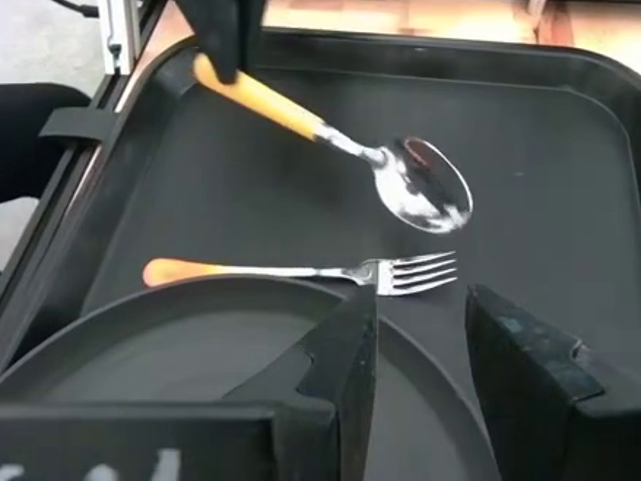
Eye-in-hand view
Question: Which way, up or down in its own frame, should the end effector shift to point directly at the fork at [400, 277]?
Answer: down

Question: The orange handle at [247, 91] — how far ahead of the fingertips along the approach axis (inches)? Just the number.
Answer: 7.0

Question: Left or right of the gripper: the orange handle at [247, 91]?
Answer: left

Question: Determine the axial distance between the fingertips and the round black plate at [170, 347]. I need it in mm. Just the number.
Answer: 104

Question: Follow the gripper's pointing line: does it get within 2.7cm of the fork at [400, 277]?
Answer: No.

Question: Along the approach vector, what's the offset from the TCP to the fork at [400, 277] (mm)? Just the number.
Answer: 141

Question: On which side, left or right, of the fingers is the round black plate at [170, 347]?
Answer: left

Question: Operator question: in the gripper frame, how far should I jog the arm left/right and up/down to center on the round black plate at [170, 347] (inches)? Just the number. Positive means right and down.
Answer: -4.7, 3.5

